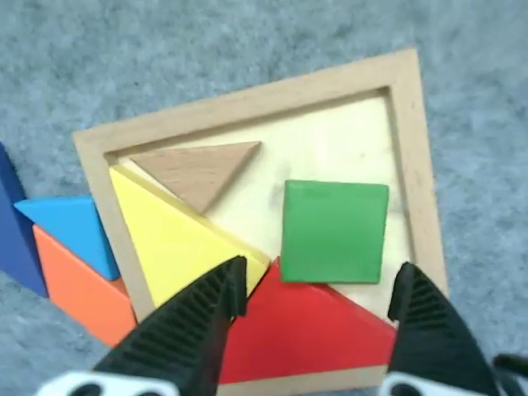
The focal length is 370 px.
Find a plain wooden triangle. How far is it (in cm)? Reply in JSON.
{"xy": [198, 169], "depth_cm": 13.2}
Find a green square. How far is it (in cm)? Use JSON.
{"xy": [334, 231], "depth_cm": 12.8}
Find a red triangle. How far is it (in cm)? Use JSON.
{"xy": [305, 326], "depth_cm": 14.3}
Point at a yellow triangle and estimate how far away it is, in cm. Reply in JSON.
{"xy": [169, 239], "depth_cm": 14.0}
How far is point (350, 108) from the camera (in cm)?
12.7
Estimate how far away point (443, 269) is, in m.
0.133
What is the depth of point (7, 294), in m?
0.167
